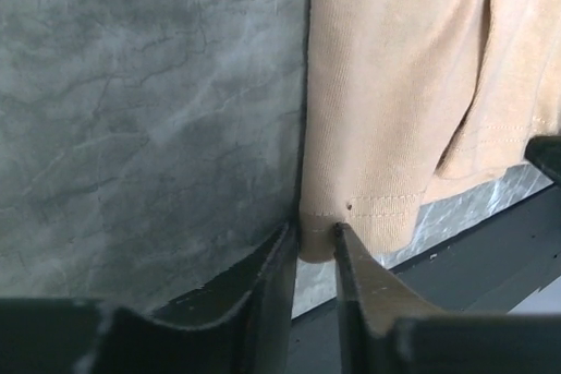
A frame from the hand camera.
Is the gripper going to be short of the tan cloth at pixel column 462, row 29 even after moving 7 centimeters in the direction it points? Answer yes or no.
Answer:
no
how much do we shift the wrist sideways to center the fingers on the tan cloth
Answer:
right: 5.2 centimeters
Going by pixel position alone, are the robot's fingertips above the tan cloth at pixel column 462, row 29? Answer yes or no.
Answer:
no
